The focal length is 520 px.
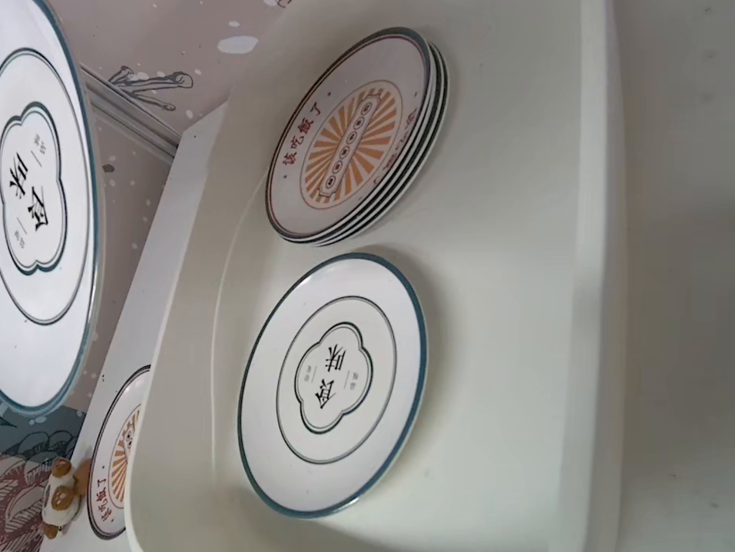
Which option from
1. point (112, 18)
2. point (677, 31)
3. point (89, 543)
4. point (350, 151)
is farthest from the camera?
point (112, 18)

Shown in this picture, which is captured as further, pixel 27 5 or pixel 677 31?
pixel 677 31

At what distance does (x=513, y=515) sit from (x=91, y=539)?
500 millimetres

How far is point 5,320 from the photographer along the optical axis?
0.236 m

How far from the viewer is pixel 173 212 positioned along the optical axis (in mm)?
745

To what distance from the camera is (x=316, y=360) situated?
1.288 feet

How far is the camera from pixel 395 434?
1.034 ft

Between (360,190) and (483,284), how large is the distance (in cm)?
12.7

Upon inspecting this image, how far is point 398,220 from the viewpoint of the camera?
40.6 cm

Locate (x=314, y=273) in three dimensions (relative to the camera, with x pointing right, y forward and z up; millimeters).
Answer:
(-46, 420, 1)

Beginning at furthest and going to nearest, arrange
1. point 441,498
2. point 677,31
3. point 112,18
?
point 112,18 > point 677,31 > point 441,498

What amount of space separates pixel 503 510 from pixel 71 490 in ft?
1.773

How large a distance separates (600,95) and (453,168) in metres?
0.168

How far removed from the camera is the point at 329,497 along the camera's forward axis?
0.326m

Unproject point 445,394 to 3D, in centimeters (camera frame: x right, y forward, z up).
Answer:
(4.2, 31.9, -6.6)

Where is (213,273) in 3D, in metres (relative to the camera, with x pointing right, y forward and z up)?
(-0.140, 0.451, 0.002)

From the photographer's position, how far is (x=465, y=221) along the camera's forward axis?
0.363 m

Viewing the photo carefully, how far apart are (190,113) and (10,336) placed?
0.663 metres

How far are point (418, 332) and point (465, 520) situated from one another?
0.333 ft

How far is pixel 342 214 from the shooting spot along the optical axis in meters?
0.412

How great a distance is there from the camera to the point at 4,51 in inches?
8.13

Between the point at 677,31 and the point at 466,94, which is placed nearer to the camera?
the point at 677,31

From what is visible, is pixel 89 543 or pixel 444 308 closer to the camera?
pixel 444 308
